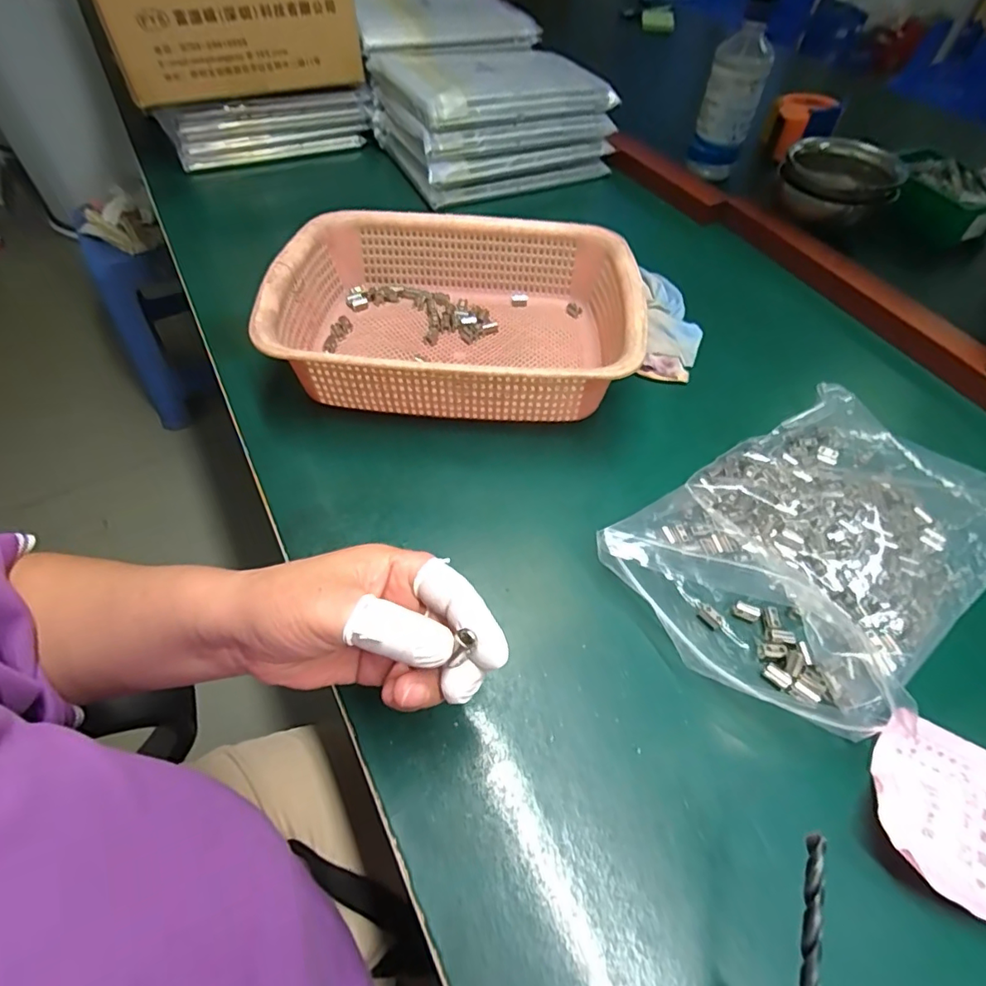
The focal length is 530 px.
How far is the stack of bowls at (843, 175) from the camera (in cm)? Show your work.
Endpoints: (779, 177), (907, 177)
Real size ≈ 15.1 cm
Size in pixels = 907 − 779 = 128 px
Distance = focal length × real size / size in pixels = 530 × 15.1 / 128 = 62.5 cm
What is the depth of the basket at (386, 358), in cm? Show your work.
Endpoints: (252, 308), (646, 331)
Real size ≈ 33.7 cm
Size in pixels = √((646 − 252)² + (331 − 308)²) = 395 px
Distance = focal length × real size / size in pixels = 530 × 33.7 / 395 = 45.2 cm
